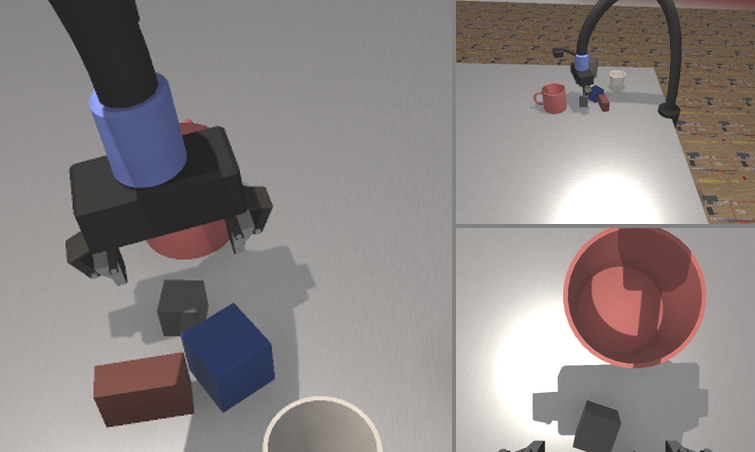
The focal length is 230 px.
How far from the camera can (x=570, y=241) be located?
0.757 ft

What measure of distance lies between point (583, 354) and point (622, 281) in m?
0.08

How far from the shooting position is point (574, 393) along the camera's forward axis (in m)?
0.24

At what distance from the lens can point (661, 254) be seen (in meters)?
0.17

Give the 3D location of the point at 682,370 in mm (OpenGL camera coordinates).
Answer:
(80, -32, -240)

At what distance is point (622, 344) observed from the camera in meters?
0.23

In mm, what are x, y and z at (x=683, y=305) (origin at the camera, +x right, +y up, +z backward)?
(61, 27, -180)

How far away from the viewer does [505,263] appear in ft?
0.75

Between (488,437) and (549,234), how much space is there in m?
0.21

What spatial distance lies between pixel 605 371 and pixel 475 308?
0.14 m

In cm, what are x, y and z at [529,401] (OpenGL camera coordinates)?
(-7.7, -6.2, -23.5)

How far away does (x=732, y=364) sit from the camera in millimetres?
242

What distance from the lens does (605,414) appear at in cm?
21.3

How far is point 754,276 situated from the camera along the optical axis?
0.787ft

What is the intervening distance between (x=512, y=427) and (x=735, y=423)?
0.770ft

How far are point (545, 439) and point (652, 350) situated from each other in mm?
146

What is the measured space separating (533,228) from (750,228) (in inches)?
8.72

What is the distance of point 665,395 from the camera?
0.789 feet
